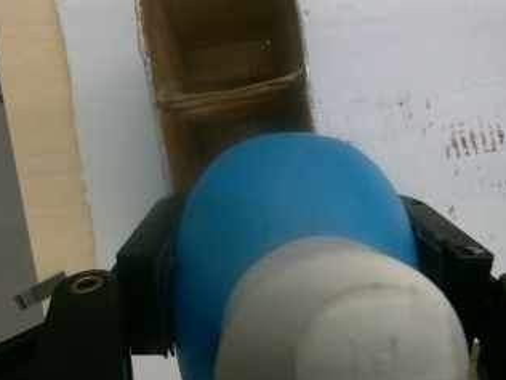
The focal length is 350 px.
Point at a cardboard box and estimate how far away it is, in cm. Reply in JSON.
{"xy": [226, 63], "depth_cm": 39.0}
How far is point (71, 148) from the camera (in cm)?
40.9
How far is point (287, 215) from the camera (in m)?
0.078
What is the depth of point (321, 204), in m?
0.080
